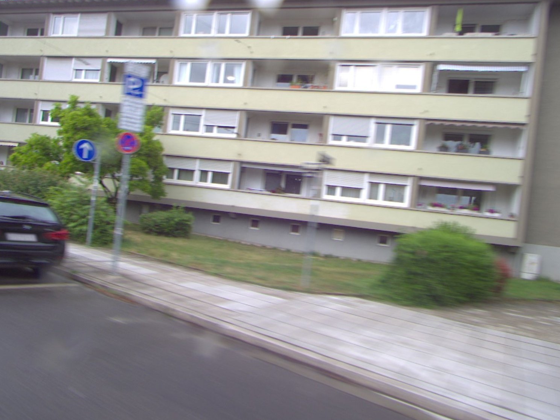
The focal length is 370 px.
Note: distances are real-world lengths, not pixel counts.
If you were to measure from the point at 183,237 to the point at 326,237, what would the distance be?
7.45 meters

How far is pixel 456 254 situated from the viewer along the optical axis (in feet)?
27.4

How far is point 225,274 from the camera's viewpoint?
28.4 ft

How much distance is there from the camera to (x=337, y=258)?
723 inches

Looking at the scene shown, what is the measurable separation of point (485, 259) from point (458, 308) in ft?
4.43

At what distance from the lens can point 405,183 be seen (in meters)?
18.4

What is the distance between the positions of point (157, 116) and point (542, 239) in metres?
19.4

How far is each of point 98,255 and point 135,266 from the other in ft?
5.32

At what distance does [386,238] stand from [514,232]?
5723 mm

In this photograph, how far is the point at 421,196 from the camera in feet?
63.6

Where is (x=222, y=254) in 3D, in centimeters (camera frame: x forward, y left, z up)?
(1262, 197, -146)

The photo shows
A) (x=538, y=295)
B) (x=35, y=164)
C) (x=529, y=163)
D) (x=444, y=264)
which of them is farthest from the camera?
(x=529, y=163)

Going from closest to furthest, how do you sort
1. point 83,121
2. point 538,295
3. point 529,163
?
point 538,295, point 83,121, point 529,163

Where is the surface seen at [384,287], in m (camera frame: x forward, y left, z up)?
(8.80, -2.49, -1.79)

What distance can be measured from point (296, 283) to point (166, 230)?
372 inches

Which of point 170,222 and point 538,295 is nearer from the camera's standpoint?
point 538,295

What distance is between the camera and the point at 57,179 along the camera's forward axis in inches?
521

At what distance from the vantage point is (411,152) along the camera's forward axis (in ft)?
60.0

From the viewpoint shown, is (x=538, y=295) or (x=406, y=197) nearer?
(x=538, y=295)

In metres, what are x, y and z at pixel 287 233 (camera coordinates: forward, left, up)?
(20.34, -0.42, -1.25)

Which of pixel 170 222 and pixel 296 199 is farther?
pixel 296 199

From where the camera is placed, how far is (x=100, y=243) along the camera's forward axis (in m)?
11.2

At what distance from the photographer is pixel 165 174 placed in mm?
18464
